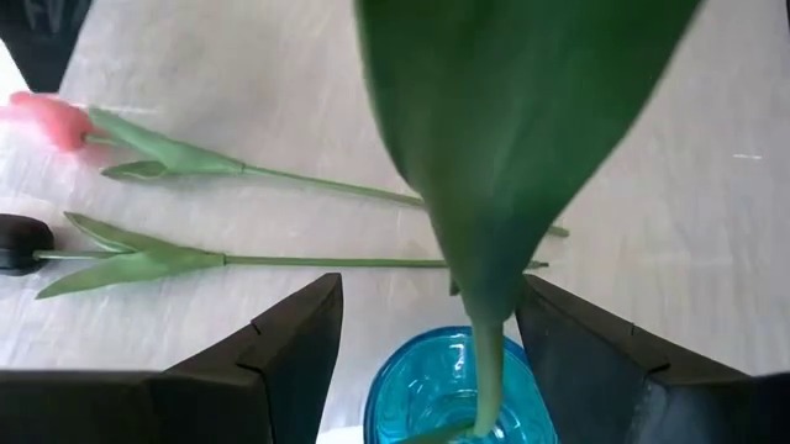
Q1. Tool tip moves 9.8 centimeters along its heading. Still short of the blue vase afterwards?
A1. nope

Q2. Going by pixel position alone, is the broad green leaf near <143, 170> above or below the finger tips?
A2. above

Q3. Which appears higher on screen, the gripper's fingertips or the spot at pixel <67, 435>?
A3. the gripper's fingertips

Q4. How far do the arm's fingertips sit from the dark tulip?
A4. 26.2 centimeters

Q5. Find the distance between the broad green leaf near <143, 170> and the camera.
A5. 24.6 centimeters

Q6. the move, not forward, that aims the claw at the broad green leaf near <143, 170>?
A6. 16.8 centimeters left, 0.3 centimeters up

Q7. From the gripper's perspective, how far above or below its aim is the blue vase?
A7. 8.7 centimeters down

